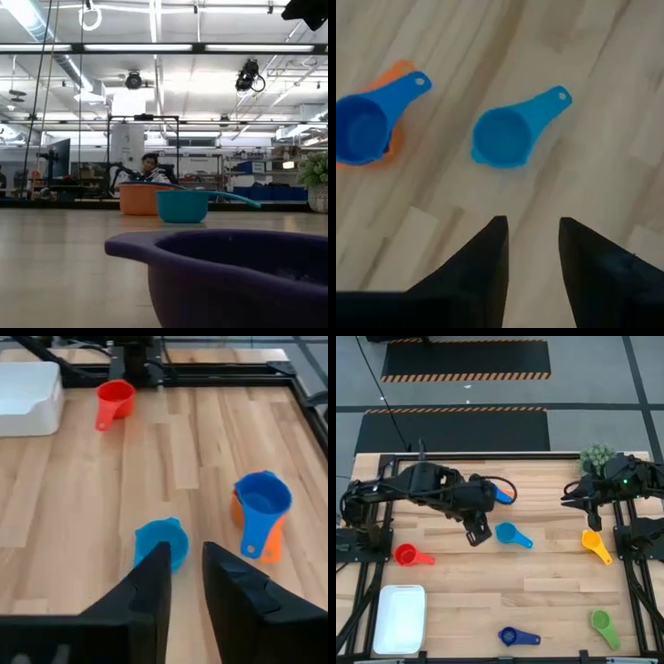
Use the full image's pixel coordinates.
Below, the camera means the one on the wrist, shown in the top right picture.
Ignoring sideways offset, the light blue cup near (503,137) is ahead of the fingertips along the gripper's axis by 28.3 cm.
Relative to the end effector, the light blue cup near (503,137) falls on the left.
